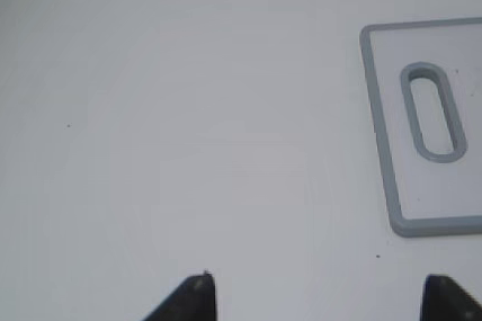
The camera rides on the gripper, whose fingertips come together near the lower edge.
So is the grey-rimmed white cutting board at (395, 163) left of the fingers, or right of them? Answer in a sentence. Pretty sure it's right.
Forward distance along the gripper's axis, fingertips to the grey-rimmed white cutting board at (395, 163)? Tell me briefly. 11.6 inches along the approach axis.
